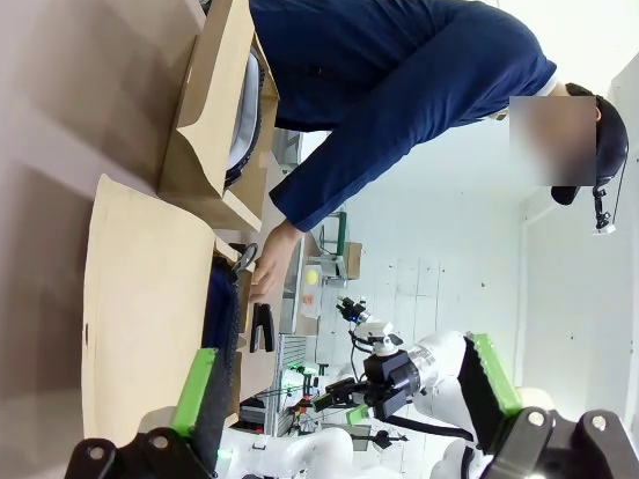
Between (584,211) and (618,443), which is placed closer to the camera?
(618,443)

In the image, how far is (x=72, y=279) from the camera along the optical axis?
339 millimetres

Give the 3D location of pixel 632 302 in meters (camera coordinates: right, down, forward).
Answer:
(2.048, 0.407, 2.188)

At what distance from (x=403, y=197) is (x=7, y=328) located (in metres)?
3.915

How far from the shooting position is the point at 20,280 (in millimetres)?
271

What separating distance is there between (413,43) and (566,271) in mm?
3113

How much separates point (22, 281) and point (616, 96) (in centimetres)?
343.3

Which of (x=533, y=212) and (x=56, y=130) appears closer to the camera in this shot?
(x=56, y=130)

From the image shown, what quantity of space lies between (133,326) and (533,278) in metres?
4.045

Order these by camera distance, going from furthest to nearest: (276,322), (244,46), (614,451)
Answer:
1. (276,322)
2. (244,46)
3. (614,451)

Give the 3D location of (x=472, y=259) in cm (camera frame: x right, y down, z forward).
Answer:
(146.4, 19.2, 383.1)

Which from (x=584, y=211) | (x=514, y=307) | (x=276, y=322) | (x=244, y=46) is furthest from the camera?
(x=514, y=307)

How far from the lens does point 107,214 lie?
0.278 meters

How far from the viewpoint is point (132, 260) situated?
307 millimetres

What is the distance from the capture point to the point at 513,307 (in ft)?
12.159

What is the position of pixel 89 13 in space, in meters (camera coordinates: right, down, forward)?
(-0.211, -0.208, 0.305)

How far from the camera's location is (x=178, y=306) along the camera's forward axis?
37.7 cm

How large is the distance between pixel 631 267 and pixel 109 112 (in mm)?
2958

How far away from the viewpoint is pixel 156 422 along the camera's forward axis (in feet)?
0.338

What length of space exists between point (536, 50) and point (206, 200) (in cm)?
64.4

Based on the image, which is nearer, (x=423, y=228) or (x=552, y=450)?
(x=552, y=450)

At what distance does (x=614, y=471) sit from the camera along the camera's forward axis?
0.066 metres

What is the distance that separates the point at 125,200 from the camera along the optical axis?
29.7 centimetres
